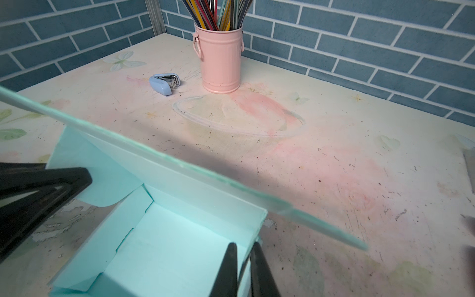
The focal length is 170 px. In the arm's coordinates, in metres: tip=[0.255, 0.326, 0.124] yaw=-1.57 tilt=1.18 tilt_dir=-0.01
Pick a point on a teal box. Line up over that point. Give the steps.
Teal box: pixel (154, 251)
Where the gripper would land: (237, 279)
Gap right in the image: about -0.094 m
Gap up in the image: about 0.024 m
Image right, in the arm's axes = (cos(yaw), sin(yaw)) = (cos(-1.57), sin(-1.57)) = (0.001, -1.000)
Image up, in the arm's axes = (-sin(yaw), cos(yaw)) = (1.000, 0.001)
Move = gap right * image right + gap up * image up = -0.094 * (0.001, -1.000) + 0.024 * (1.000, 0.001) = (0.024, 0.094) m
Target = tip + move = (0.255, 0.326) + (0.024, 0.094) = (0.279, 0.420) m
Length of the move = sqrt(0.024^2 + 0.094^2) = 0.097 m
Lined up already (within 0.02 m)? 0.097 >= 0.02, so no
